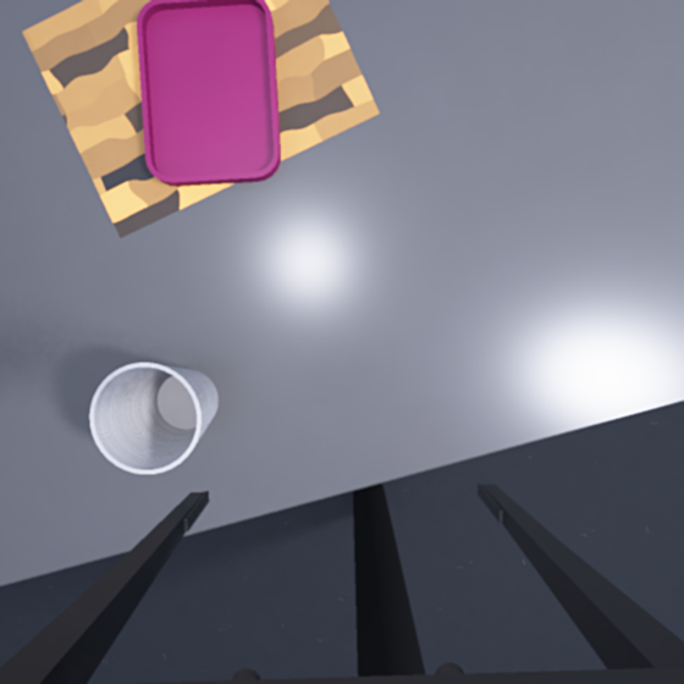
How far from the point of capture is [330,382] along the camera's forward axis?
36.4 centimetres

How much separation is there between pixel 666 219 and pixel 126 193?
503mm

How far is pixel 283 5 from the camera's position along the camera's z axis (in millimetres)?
353

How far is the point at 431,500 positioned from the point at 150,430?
92.2 cm

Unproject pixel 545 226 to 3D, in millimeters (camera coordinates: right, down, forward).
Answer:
(189, -107, 356)

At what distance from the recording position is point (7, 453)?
372mm

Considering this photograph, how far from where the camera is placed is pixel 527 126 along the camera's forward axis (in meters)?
0.35

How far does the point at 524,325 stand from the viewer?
0.36 m

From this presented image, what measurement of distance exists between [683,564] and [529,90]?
53.56 inches

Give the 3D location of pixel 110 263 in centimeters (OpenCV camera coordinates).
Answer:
(-22.0, -7.5, 36.4)

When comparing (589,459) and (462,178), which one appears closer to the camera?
(462,178)

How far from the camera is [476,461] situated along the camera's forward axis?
1.07 m

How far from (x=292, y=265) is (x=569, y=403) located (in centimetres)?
29.2

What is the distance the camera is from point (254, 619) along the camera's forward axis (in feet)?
3.59

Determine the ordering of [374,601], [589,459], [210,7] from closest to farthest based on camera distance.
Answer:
[210,7]
[374,601]
[589,459]

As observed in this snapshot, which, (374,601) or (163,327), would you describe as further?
(374,601)

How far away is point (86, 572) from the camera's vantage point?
109.8 cm
